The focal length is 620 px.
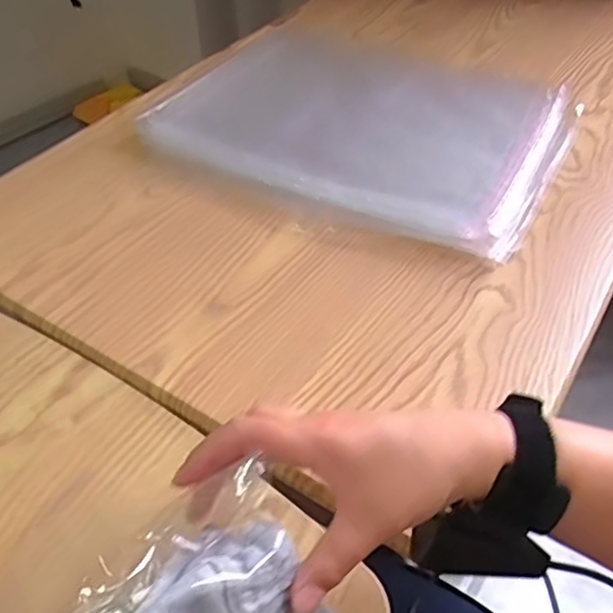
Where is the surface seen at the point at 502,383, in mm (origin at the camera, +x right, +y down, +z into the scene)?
(149, 59, 474)

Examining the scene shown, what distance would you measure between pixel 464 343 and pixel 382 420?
0.21m

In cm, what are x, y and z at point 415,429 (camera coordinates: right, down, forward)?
(5.3, 5.9, 30.2)

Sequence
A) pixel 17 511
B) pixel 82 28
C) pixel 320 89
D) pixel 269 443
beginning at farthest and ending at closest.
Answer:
pixel 82 28, pixel 320 89, pixel 17 511, pixel 269 443

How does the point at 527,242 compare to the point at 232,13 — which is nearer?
the point at 527,242

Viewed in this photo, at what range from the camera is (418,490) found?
28.6 cm

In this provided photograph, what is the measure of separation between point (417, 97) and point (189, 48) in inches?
50.54

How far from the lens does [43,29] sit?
2.07 meters

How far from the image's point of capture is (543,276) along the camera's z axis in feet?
1.83

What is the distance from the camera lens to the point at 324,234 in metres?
0.59

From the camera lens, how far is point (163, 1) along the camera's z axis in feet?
5.94

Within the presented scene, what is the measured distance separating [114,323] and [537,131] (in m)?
0.51

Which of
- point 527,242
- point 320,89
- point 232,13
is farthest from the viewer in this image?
point 232,13

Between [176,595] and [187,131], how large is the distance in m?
0.54

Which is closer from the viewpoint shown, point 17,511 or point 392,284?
point 17,511

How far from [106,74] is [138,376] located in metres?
2.04

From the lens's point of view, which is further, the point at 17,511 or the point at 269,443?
the point at 17,511

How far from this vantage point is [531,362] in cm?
49.1

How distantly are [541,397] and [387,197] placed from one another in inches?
9.62

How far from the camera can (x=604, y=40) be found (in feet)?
2.86

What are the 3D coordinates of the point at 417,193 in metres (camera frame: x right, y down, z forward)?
(0.108, -0.111, 0.610)

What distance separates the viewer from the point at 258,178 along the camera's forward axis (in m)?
0.65

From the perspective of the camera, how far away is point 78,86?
7.253 ft
